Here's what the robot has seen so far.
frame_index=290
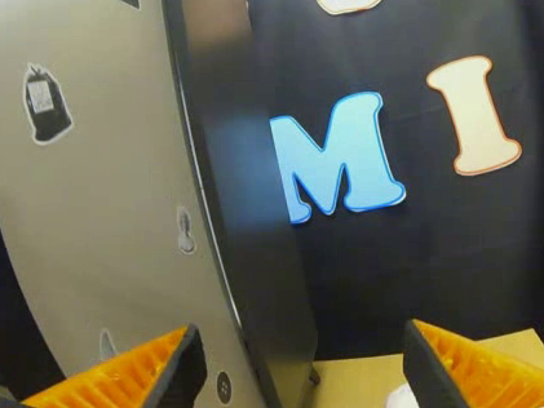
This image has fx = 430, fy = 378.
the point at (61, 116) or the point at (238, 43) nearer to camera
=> point at (61, 116)
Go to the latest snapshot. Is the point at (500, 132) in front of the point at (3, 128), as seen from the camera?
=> no
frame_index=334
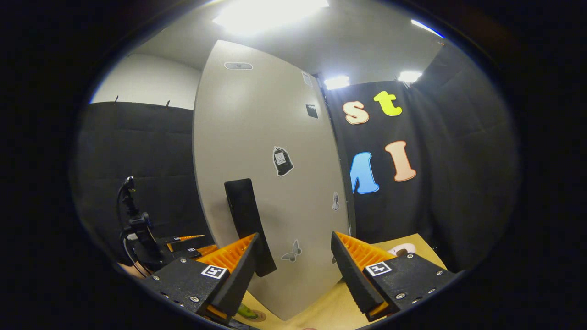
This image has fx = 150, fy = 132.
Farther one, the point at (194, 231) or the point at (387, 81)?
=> point at (387, 81)
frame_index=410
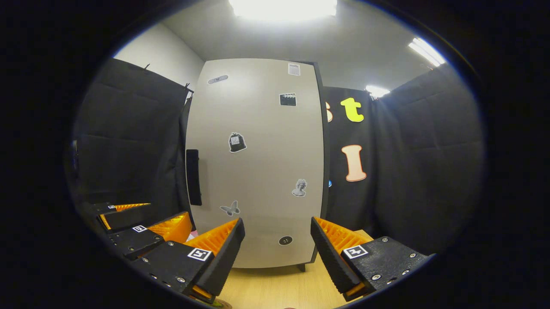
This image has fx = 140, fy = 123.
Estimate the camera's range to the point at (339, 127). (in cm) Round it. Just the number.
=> 102
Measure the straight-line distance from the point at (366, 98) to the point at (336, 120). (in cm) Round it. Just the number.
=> 56
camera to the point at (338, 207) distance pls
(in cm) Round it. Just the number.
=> 82
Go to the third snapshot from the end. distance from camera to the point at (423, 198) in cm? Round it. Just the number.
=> 89
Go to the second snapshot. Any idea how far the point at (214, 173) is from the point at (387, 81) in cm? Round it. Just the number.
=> 160
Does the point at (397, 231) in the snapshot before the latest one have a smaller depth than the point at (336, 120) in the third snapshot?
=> yes
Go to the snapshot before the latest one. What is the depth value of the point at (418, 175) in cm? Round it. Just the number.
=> 74
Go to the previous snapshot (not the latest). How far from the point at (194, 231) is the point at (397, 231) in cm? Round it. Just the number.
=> 143
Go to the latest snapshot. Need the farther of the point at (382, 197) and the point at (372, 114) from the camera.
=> point at (372, 114)
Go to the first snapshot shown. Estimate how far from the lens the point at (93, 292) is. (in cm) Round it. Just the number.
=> 24
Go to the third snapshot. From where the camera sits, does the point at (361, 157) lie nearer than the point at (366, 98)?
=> yes
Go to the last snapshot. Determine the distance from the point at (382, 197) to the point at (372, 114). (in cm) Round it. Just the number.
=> 86
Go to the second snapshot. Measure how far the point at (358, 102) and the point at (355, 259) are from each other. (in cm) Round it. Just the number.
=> 130
